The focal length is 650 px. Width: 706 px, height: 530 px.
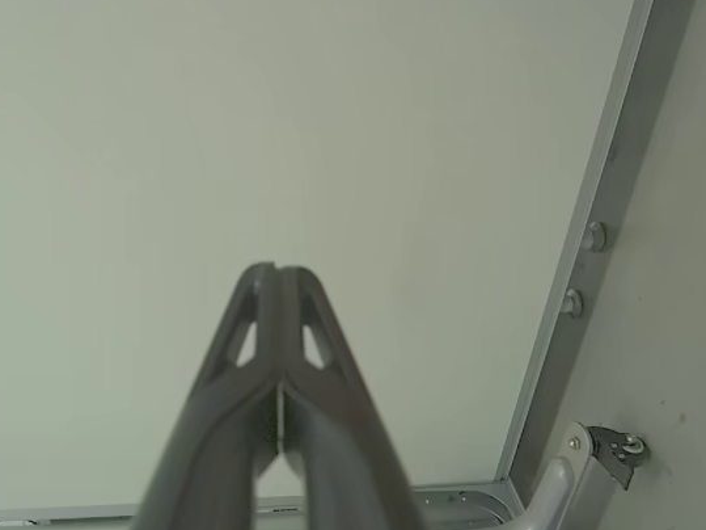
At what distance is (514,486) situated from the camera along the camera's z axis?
3.309 ft

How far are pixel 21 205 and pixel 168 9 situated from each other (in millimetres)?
253

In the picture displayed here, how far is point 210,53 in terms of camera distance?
0.60 metres

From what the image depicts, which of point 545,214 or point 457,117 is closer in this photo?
point 457,117

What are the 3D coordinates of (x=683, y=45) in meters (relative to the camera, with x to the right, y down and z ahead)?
(0.347, -0.233, 0.719)

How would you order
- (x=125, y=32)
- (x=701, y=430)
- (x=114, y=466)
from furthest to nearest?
(x=114, y=466) > (x=701, y=430) > (x=125, y=32)

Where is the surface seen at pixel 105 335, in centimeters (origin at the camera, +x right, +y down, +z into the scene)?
(-29.0, 8.4, 73.0)

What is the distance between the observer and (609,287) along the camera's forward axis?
858mm

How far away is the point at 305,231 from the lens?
28.48 inches

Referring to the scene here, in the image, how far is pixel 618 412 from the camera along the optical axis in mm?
853

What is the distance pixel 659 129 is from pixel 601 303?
0.763ft

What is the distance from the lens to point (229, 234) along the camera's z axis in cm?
70.4

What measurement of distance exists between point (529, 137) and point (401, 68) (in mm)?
168

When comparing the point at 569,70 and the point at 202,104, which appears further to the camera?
the point at 569,70

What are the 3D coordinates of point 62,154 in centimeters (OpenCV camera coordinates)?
(-29.1, -11.0, 60.9)

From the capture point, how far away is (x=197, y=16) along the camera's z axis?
22.78 inches

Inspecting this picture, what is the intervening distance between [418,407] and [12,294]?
0.54 meters

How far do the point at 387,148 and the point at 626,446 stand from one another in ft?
1.43

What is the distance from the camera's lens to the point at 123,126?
0.61 meters

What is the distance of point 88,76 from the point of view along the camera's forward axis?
1.898 feet

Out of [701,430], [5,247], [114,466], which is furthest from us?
[114,466]

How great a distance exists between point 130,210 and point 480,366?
1.630ft

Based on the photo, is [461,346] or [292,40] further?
[461,346]
